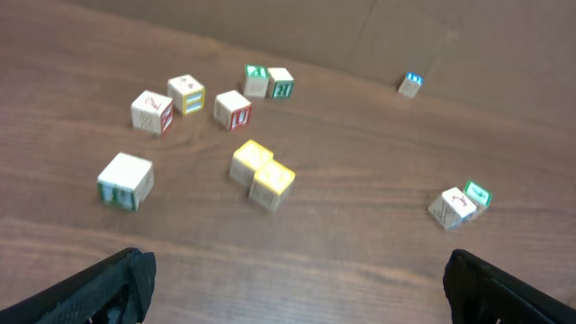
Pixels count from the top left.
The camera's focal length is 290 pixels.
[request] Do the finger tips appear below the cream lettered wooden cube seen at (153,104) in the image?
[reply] yes
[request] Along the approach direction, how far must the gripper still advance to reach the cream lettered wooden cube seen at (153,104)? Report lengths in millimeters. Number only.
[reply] 219
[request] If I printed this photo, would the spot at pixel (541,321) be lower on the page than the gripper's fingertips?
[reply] yes
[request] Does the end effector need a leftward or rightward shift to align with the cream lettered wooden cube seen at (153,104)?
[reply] left
